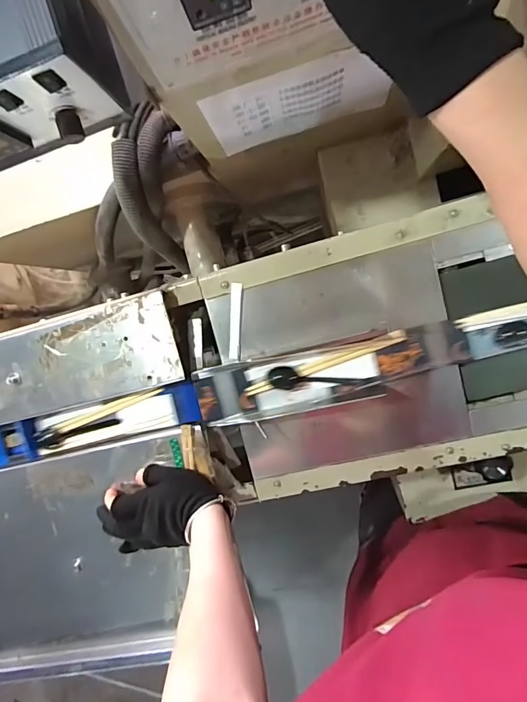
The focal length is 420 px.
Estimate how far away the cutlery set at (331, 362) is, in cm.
49.3
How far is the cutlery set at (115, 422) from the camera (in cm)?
54.7
